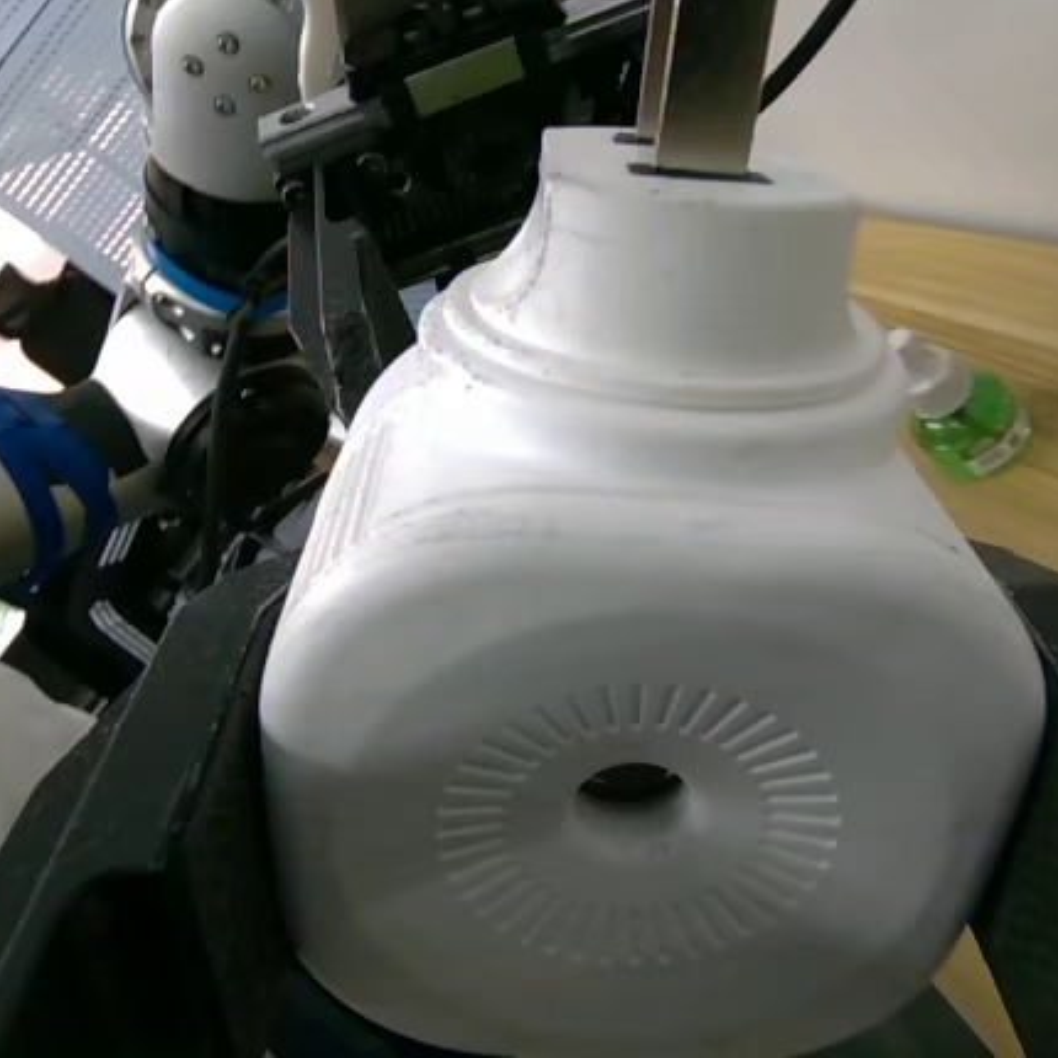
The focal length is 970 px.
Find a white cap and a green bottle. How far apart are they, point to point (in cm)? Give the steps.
White cap: pixel (941, 380), depth ≈ 41.4 cm
Green bottle: pixel (973, 424), depth ≈ 42.1 cm
Gap across the image ≈ 2.6 cm
Depth gap = 42.1 − 41.4 = 0.7 cm
Distance = √(gap across the image² + depth gap²) = √(2.6² + 0.7²) = 2.7 cm
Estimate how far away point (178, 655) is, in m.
0.073
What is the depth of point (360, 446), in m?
0.078
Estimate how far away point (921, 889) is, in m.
0.072
